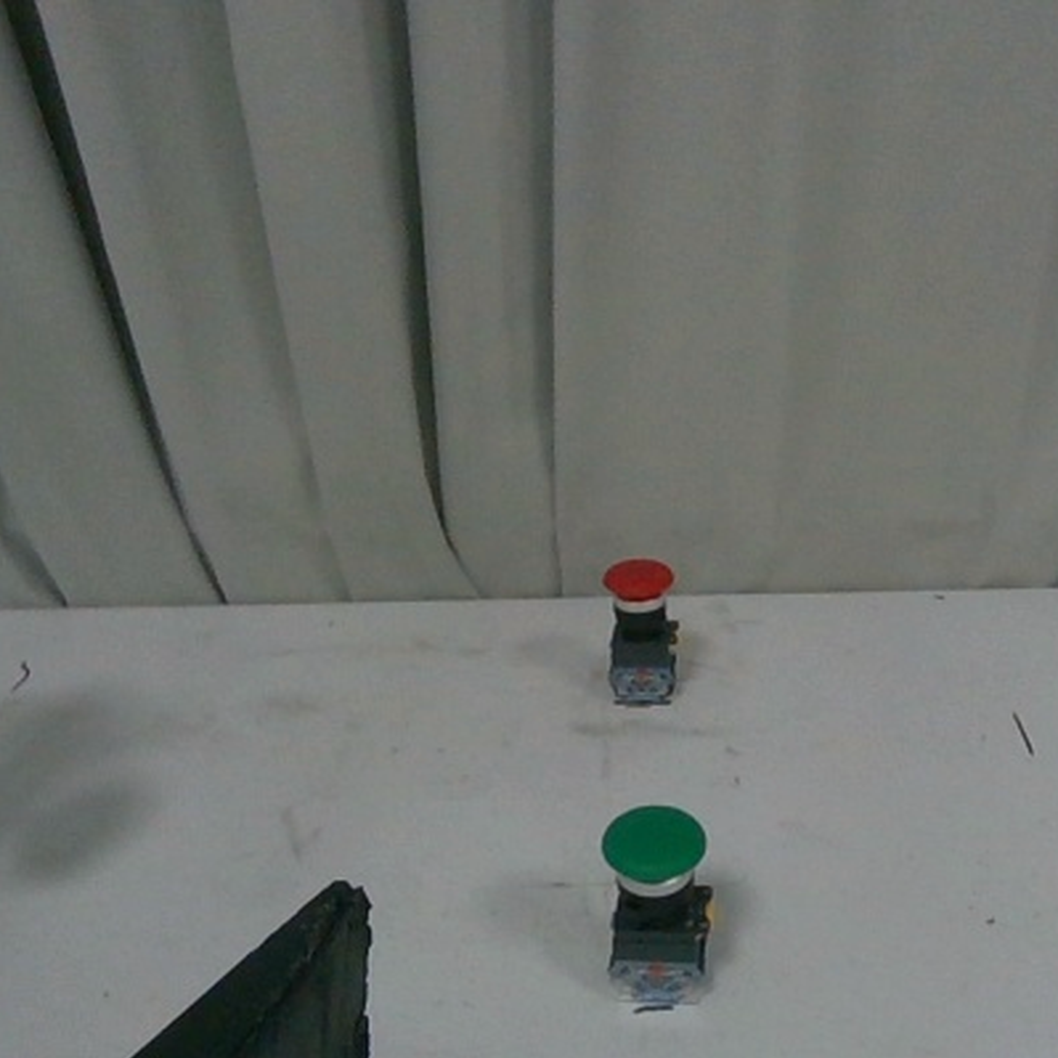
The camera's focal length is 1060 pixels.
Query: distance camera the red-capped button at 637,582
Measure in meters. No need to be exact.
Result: Approx. 0.57 meters
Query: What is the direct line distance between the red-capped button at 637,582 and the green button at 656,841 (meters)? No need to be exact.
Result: Approx. 0.21 meters
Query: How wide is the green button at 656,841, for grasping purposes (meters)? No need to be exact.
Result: Approx. 0.04 meters
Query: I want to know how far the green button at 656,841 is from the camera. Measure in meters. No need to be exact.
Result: Approx. 0.39 meters
